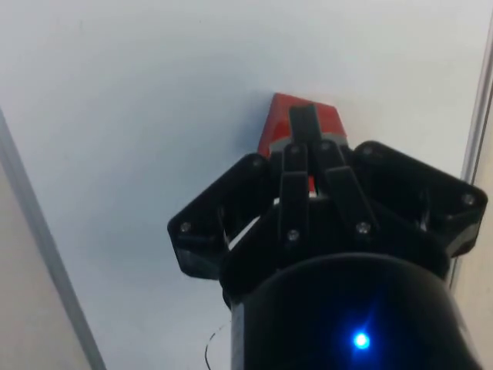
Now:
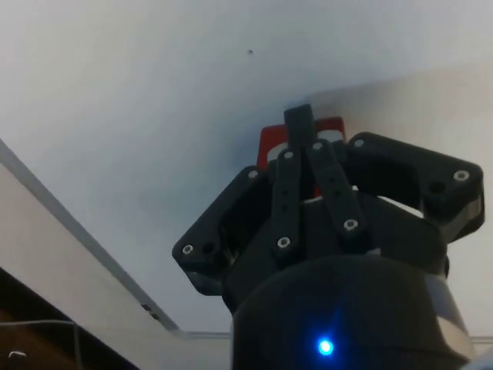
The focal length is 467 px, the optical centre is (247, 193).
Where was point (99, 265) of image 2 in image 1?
[76, 351]
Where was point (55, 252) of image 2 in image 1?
[39, 337]
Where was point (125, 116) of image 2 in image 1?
[161, 216]
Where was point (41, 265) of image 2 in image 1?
[16, 351]
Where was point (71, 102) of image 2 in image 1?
[124, 204]
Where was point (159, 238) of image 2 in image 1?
[148, 321]
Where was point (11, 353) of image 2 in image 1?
out of view
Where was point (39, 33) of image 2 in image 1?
[123, 157]
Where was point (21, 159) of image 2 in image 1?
[58, 245]
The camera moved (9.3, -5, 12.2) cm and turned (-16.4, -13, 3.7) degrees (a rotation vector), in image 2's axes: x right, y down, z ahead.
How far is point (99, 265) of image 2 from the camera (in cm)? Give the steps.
Match in image 1: (76, 351)
Lens distortion: small
With the camera's turn undone = (76, 351) rotated by (16.4, 13, -3.7) degrees = (200, 213)
Parallax in x = 200 - 99 = 101 px
Pixels from centre = 200 - 247 = -47 px
Depth = (focal length * move right - pixels from centre * move ahead) / parallax = (467 * 9.3 - (-47) * 12.2) / 101 = (4343.1 - (-573.4)) / 101 = 4916.5 / 101 = 48.7 cm
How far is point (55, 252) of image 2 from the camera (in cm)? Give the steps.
Match in image 1: (39, 337)
Lens distortion: small
With the camera's turn undone = (39, 337) rotated by (16.4, 13, -3.7) degrees = (167, 202)
Parallax in x = 167 - 55 = 112 px
Pixels from centre = 167 - 247 = -80 px
Depth = (focal length * move right - pixels from centre * move ahead) / parallax = (467 * 9.3 - (-80) * 12.2) / 112 = (4343.1 - (-976)) / 112 = 5319.1 / 112 = 47.5 cm
